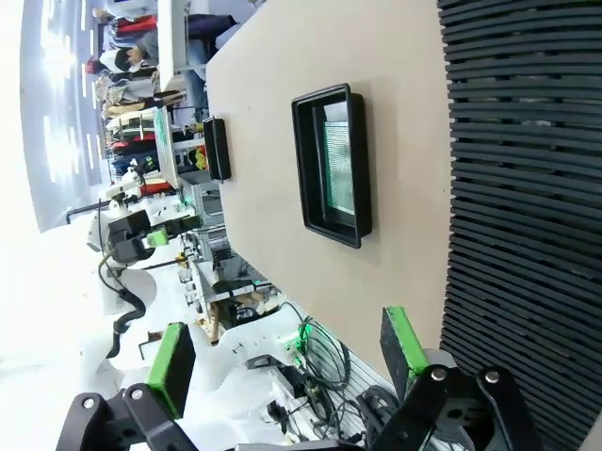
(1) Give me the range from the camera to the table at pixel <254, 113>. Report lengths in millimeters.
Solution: 675 millimeters
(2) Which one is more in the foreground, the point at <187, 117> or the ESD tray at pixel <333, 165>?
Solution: the ESD tray at pixel <333, 165>
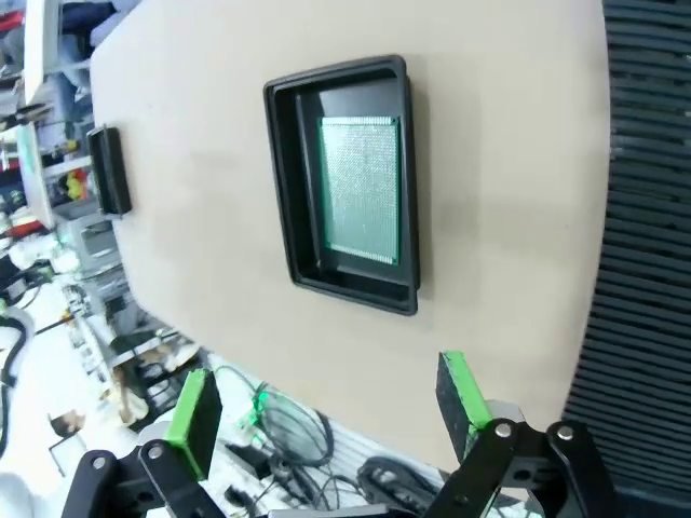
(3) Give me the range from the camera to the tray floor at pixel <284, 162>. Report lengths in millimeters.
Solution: 328 millimeters
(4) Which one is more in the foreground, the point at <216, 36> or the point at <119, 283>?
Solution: the point at <216, 36>
